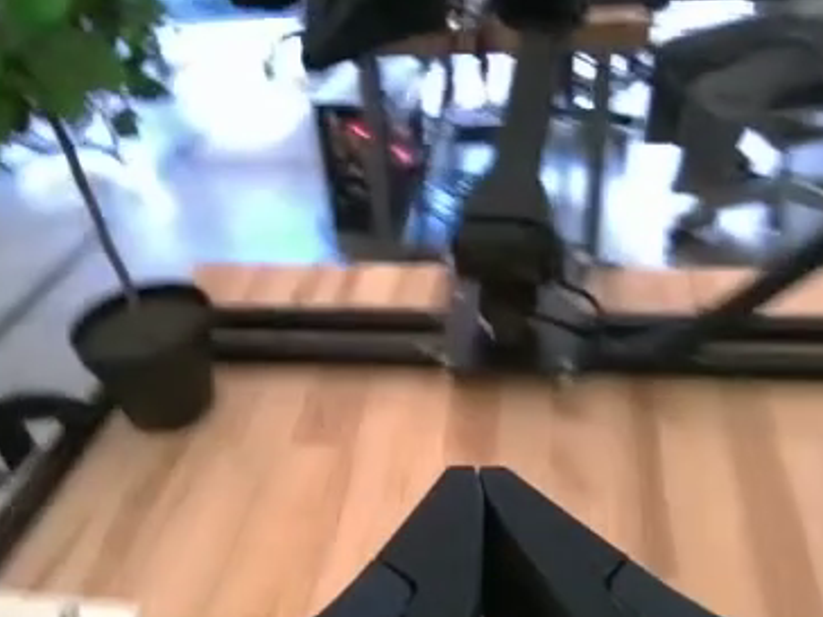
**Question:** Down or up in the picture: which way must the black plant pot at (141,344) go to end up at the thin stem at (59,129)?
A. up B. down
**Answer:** A

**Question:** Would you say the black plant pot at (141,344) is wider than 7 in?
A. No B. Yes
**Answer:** A

